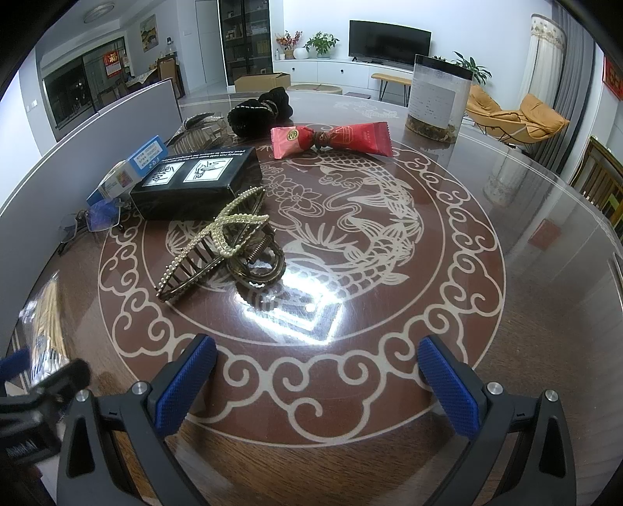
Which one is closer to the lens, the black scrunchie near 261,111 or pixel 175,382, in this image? pixel 175,382
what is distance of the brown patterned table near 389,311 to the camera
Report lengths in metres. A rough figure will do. 0.13 metres
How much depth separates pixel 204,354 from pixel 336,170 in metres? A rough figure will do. 0.11 metres
